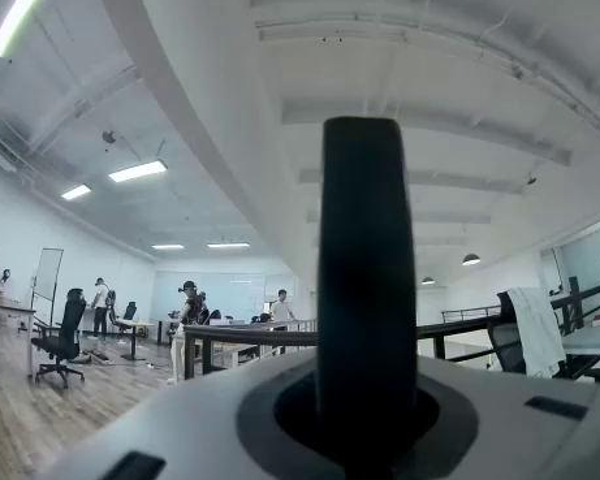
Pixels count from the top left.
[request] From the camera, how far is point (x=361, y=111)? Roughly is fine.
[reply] 2.4 m
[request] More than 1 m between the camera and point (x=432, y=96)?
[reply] yes
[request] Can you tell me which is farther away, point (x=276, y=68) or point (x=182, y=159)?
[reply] point (x=182, y=159)
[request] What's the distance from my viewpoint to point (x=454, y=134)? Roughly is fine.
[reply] 2.2 m
